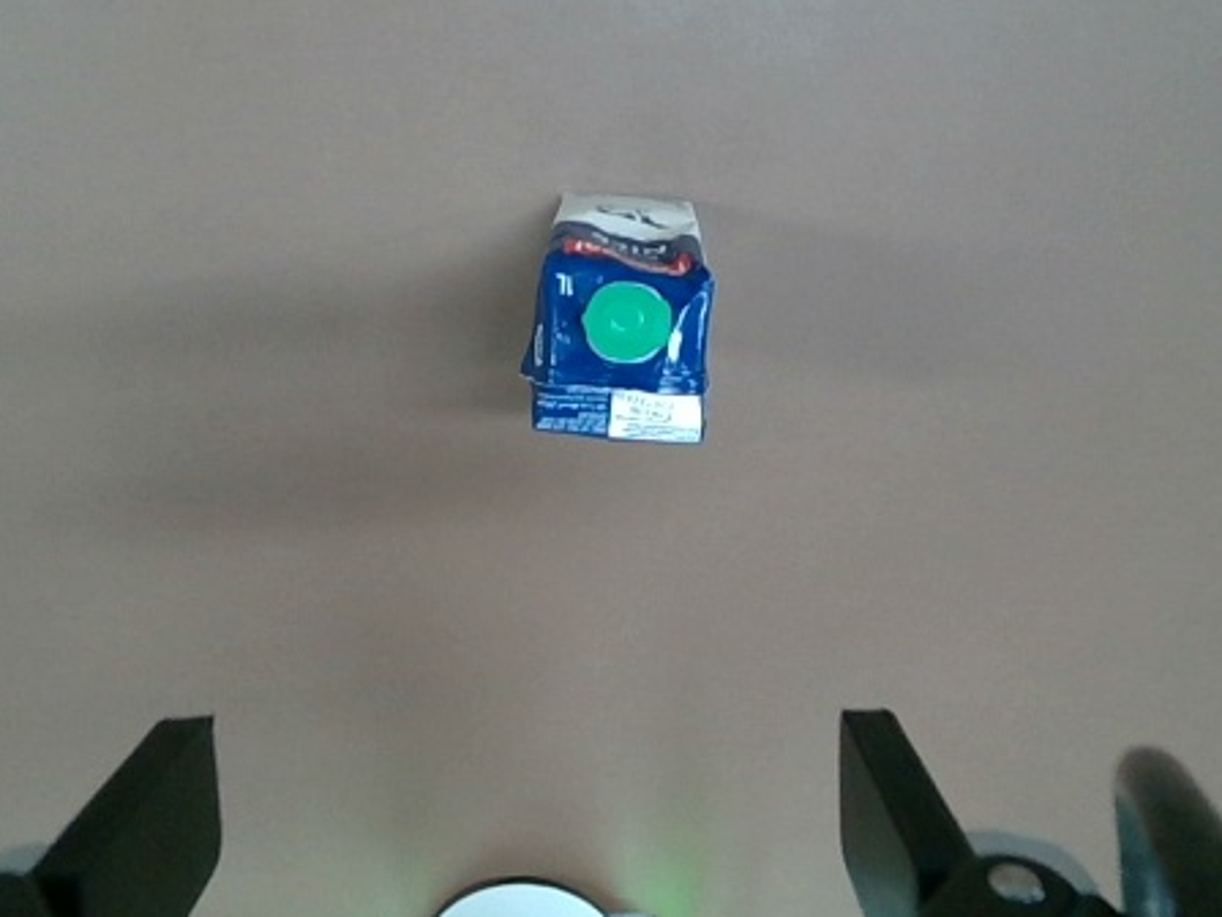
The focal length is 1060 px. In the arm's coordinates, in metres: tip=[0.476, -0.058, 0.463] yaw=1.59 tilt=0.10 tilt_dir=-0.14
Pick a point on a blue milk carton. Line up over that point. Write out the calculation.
Blue milk carton: at (612, 367)
Spot straight below the gripper: (574, 353)
Gap right in the picture ≈ 0.016 m
Gap up in the picture ≈ -0.005 m
Picture right, in the arm's axes = (cos(yaw), sin(yaw)) = (cos(1.59), sin(1.59)) = (-0.019, 1.000)
Picture up, in the arm's axes = (-sin(yaw), cos(yaw)) = (-1.000, -0.019)
Move = gap right × picture right + gap up × picture up = 0.016 × (-0.019, 1.000) + (-0.005) × (-1.000, -0.019) = (0.005, 0.016) m
New position = tip + move = (0.476, -0.058) + (0.005, 0.016) = (0.481, -0.042) m
Distance to move = √(0.005² + 0.016²) = 0.017 m
Lined up before the move (within 0.02 m)? 0.017 < 0.02, so yes
